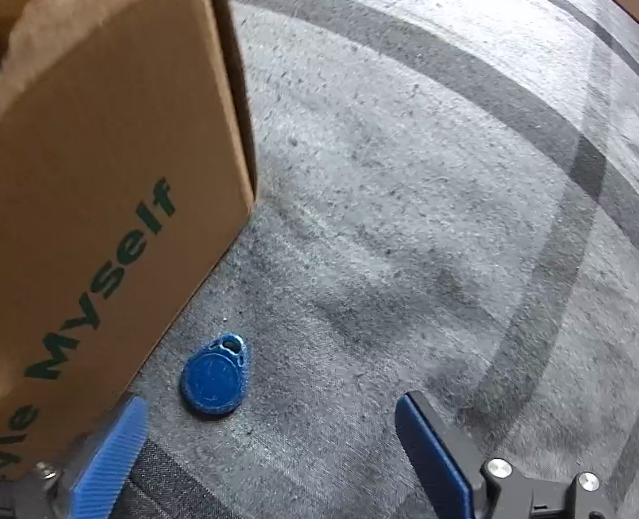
Prompt: how far away is the point at column 113, row 481 from the point at column 101, row 398
Use centimetres. Tell me briefly.
Response: Roughly 4.9 cm in a straight line.

Prompt: How far does the point at column 184, row 238 lie from the point of view of this shot? Use centimetres. Answer in a sentence.
Response: The camera is 10.8 cm from the point at column 184, row 238.

Prompt: How far from the camera would you say the point at column 101, row 398 is? Use centimetres. Tell me briefly.
Response: Looks like 10.5 cm.

Prompt: Along the viewing direction, how far away is the point at column 113, row 481? Use centimetres. Tell me briefly.
Response: 6.5 cm from the camera.

Prompt: I'm wondering how far the point at column 494, row 372 is from the point at column 184, row 238. Use centimetres. Tell me briefly.
Response: approx 13.5 cm

